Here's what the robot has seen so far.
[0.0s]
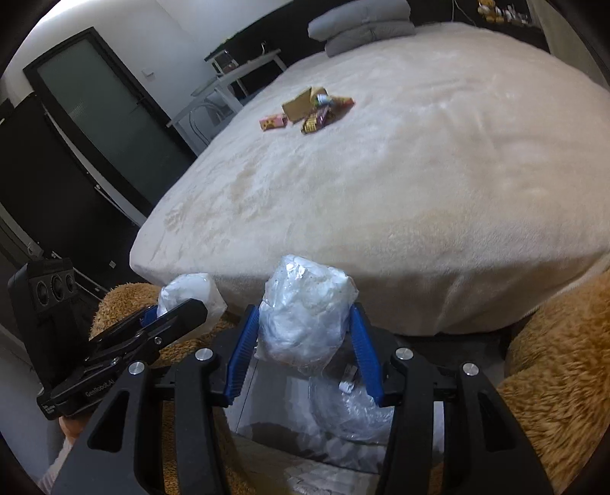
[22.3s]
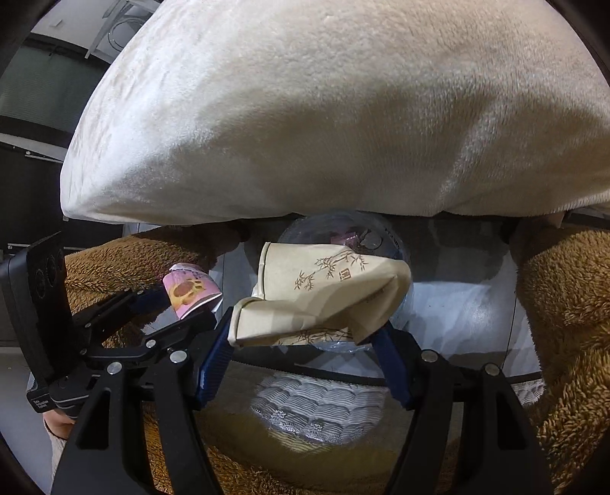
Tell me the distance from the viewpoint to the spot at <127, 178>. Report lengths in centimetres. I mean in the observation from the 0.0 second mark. 114.9 cm
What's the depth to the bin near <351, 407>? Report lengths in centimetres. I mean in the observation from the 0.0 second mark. 48.1 cm
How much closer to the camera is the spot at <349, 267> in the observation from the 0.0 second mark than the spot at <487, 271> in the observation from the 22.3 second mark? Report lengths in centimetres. 15.6 cm
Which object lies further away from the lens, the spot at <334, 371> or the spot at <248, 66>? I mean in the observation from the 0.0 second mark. the spot at <248, 66>
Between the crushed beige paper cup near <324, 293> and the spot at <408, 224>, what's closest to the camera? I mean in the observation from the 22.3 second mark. the crushed beige paper cup near <324, 293>
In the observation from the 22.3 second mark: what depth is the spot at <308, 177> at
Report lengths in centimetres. 14.3 cm
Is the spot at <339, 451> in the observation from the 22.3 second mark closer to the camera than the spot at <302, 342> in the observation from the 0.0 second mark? nope
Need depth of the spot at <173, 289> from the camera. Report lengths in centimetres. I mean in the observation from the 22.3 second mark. 15.7 cm
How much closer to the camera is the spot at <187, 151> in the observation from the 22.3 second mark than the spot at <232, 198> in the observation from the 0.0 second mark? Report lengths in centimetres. 23.4 cm
